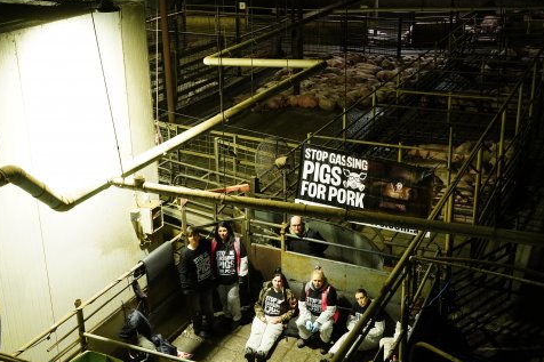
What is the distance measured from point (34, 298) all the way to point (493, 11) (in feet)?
61.1

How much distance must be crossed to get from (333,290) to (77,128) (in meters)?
5.16

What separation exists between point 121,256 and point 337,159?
222 inches

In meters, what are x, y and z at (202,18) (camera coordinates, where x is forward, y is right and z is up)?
(34.12, -3.68, 8.65)

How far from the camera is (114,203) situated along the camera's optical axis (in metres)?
12.1

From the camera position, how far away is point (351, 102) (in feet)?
69.1

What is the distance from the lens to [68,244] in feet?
36.4

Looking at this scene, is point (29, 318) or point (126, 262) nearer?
point (29, 318)

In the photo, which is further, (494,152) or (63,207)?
(494,152)

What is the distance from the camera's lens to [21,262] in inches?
401

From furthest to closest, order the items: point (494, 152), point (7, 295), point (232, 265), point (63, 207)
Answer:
point (494, 152) → point (232, 265) → point (7, 295) → point (63, 207)

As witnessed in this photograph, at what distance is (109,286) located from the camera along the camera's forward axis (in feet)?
37.1

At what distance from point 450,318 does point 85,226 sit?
633 cm

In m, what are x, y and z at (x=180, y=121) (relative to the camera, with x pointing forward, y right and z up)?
(21.53, -3.07, 1.99)

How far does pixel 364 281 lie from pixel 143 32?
6.25 m

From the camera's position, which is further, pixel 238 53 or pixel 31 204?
pixel 238 53

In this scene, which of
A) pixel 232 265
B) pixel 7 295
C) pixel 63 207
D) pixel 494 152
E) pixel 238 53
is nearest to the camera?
pixel 63 207

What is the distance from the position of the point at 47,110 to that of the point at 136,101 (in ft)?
7.81

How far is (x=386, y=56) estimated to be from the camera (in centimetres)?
2618

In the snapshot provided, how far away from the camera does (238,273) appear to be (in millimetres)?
12315

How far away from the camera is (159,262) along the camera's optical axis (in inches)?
484

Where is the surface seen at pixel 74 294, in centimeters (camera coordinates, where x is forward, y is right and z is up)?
(1142, -343, -196)

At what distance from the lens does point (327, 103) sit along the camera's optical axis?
21706 millimetres
